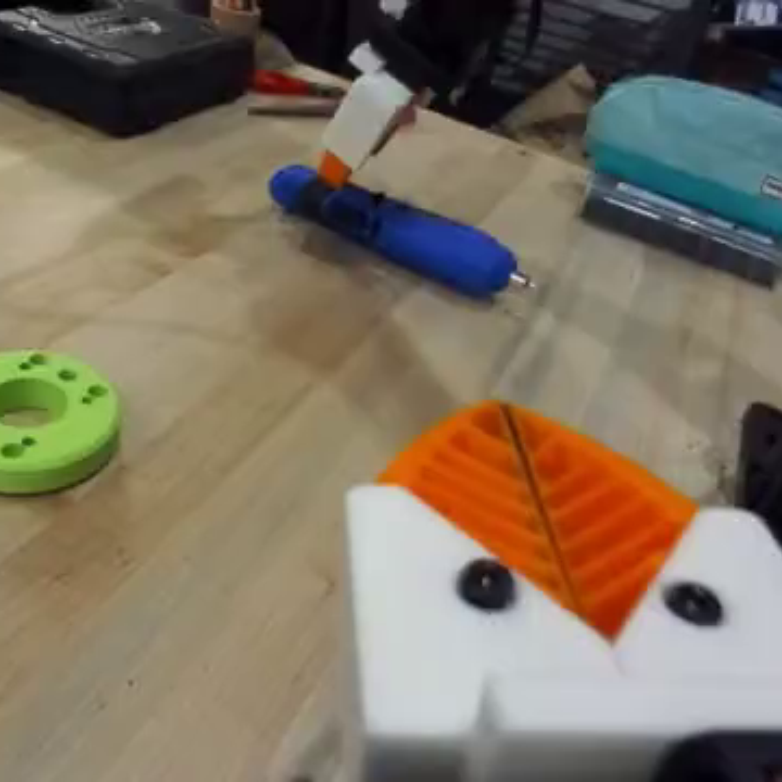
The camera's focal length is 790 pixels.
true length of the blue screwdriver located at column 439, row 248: 220 millimeters
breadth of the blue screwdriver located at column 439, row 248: 42 millimeters
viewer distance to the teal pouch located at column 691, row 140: 752 millimeters
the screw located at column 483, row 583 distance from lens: 110 millimeters
